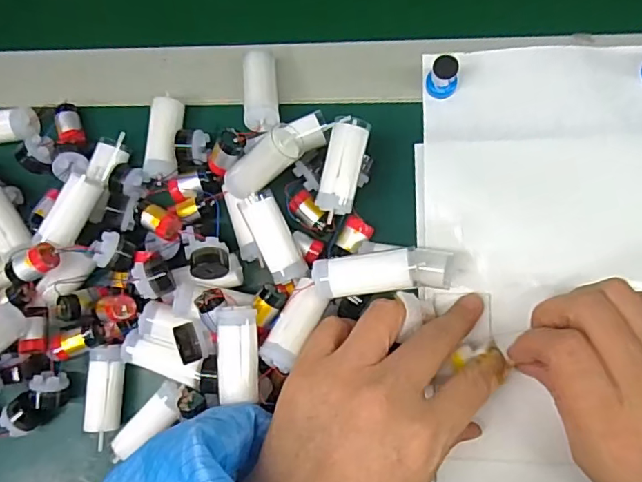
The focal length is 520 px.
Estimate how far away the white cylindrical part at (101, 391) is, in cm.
31.0
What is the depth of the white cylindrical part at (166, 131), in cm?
33.3
